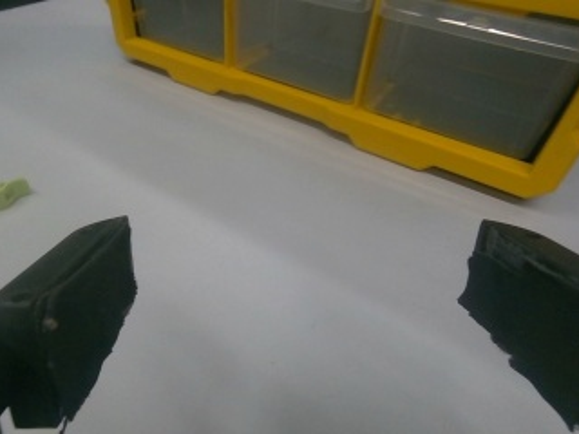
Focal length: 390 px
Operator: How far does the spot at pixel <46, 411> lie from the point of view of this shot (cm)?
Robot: The camera is 6.2 cm from the spot at pixel <46, 411>.
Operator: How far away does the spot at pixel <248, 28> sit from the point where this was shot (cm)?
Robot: It's 30.6 cm away.
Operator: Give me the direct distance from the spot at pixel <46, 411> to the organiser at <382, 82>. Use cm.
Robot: Straight line: 26.8 cm.
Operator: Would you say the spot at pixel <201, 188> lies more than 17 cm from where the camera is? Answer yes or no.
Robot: Yes.
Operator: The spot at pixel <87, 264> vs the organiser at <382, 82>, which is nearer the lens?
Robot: The spot at pixel <87, 264>.
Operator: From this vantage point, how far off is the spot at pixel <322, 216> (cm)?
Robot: 24.2 cm or so.
